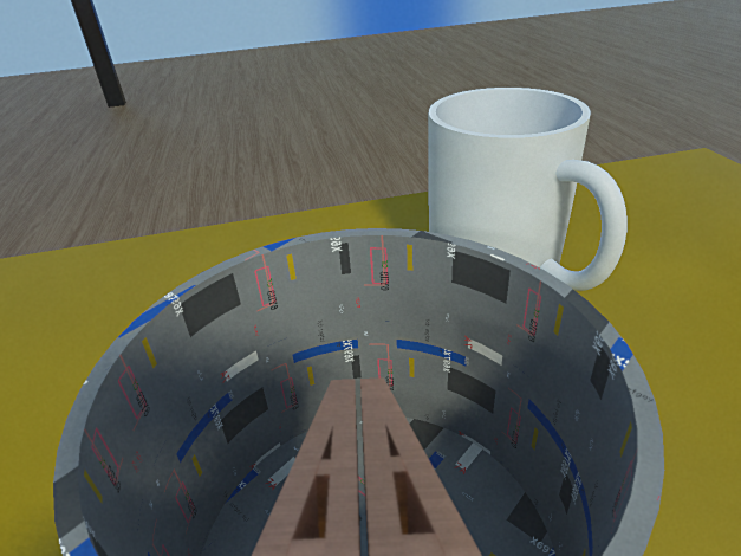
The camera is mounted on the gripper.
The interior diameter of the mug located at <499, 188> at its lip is 7.0 centimeters.
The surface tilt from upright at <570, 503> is 0 degrees.
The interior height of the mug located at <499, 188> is 9.4 centimeters.
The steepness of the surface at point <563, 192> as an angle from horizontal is 89 degrees.
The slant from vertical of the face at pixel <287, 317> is 0 degrees.
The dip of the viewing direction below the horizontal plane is 36 degrees.
